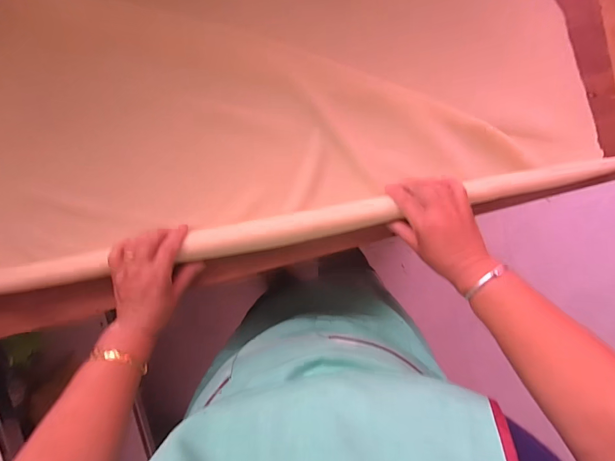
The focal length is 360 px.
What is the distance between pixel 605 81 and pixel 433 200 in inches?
11.85

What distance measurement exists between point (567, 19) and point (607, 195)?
1.075 meters

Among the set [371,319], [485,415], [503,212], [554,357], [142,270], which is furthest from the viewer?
[503,212]

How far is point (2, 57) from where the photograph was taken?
43.4cm

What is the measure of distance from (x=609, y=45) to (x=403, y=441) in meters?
0.572

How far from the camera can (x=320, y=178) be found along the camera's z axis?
0.474 meters

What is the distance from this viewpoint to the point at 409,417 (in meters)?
0.213

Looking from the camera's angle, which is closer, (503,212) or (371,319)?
(371,319)

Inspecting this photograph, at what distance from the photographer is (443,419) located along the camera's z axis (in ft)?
0.688

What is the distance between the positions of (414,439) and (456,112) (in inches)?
15.66

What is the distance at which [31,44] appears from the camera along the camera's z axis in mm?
439

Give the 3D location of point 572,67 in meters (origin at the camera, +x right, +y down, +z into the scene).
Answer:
(0.347, -0.215, 0.485)

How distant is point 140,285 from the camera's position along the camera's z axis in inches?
16.37

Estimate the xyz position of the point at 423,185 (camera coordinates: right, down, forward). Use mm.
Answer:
(140, -55, 441)

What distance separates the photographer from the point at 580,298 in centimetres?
138.0

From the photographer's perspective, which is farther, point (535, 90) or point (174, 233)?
point (535, 90)

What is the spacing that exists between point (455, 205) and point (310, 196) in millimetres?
179

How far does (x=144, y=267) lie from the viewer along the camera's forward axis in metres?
0.419

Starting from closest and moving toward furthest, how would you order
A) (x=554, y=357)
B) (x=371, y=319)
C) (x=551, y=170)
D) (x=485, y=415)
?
(x=485, y=415)
(x=554, y=357)
(x=551, y=170)
(x=371, y=319)

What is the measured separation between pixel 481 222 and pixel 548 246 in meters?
0.292

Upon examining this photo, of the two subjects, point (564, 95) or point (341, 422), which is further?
point (564, 95)

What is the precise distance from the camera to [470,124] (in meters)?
0.471

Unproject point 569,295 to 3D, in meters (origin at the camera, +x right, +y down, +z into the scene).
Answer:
(0.977, 0.243, 1.388)
